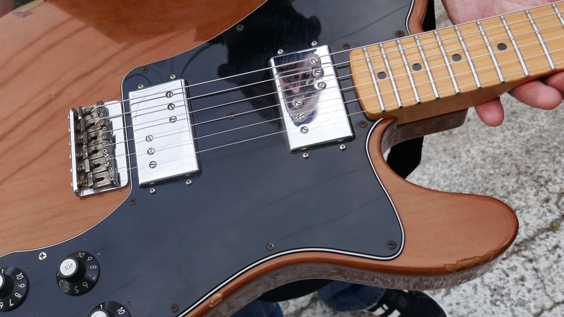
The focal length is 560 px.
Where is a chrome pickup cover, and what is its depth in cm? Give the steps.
Pixel: (162, 132)
Edge pixels: (158, 85), (167, 178)
Size in the image = sqrt((167 - 158)**2 + (178 - 85)**2) = 93 px
Real size ~ 7.4 cm
Depth = focal length * real size / size in the image = 560 * 7.4 / 93 = 44.6 cm
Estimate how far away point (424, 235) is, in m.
0.384
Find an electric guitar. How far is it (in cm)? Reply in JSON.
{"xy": [206, 159], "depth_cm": 42.7}
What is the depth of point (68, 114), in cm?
46.0
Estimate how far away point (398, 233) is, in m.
0.386
